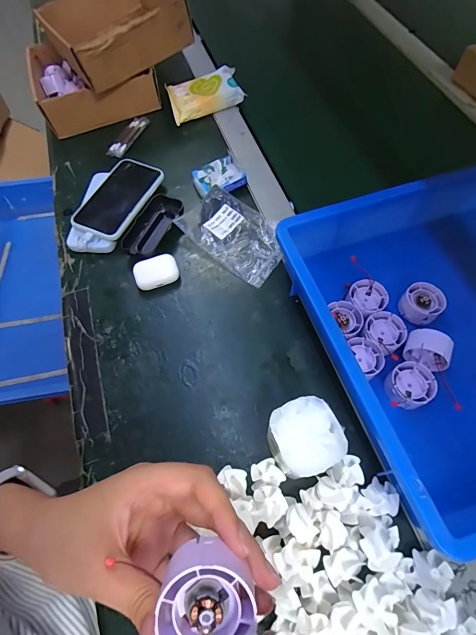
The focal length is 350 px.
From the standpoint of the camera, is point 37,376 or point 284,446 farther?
point 37,376

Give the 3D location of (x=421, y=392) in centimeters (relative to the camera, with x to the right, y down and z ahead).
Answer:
(19.8, 8.1, 37.8)

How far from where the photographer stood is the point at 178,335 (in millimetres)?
445

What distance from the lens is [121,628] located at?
1.021 feet

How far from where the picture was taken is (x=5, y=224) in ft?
2.919

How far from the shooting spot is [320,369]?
0.419m

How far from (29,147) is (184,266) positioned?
4.075 ft

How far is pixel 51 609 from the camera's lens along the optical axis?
1.235ft

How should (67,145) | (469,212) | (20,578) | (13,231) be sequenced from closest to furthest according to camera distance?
(20,578) < (469,212) < (67,145) < (13,231)

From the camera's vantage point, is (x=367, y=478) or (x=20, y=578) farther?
(x=20, y=578)

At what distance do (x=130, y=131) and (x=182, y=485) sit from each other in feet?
2.072

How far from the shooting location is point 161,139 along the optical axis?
631 mm

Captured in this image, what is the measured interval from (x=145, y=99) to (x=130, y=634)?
29.95 inches

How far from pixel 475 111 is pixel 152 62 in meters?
0.597

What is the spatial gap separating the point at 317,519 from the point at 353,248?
0.339m

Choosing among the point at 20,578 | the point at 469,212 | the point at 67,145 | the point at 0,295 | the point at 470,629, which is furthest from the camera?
the point at 0,295

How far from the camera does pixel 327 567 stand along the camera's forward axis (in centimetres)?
30.7

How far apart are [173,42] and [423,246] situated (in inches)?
20.99

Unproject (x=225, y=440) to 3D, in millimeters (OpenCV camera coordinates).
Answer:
(-14, 136, 384)

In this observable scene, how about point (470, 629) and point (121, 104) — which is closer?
point (470, 629)

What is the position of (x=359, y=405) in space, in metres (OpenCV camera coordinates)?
(0.135, 0.099, 0.390)

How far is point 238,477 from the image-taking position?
0.348 m

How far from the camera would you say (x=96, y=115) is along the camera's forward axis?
63.0 centimetres
